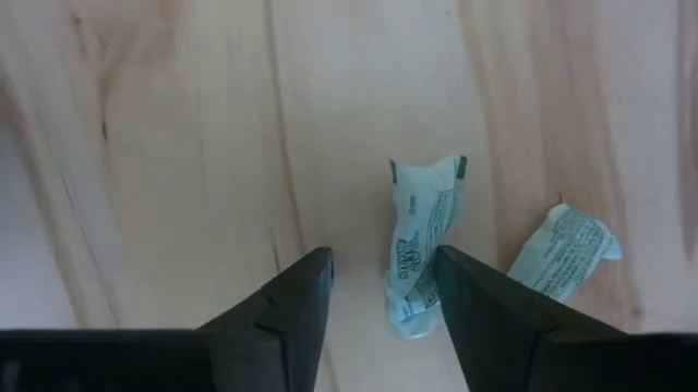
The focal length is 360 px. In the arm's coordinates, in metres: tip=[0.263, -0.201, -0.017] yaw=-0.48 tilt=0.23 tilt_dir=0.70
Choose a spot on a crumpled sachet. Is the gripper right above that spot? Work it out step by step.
Crumpled sachet: at (420, 256)
Going straight down, the gripper lands at: (384, 258)
Error right in the image ≈ 0.010 m
Error up in the image ≈ 0.003 m
Image right, in the arm's axes = (cos(yaw), sin(yaw)) = (cos(-0.48), sin(-0.48)) = (0.887, -0.462)
Image up, in the arm's axes = (-sin(yaw), cos(yaw)) = (0.462, 0.887)
Move = error right · image right + error up · image up = 0.010 · (0.887, -0.462) + 0.003 · (0.462, 0.887) = (0.010, -0.002) m
Goal = tip + move = (0.263, -0.201) + (0.010, -0.002) = (0.273, -0.203) m
Distance to move = √(0.010² + (-0.002)²) = 0.010 m
Lined up (within 0.02 m)? 0.010 < 0.02, so yes
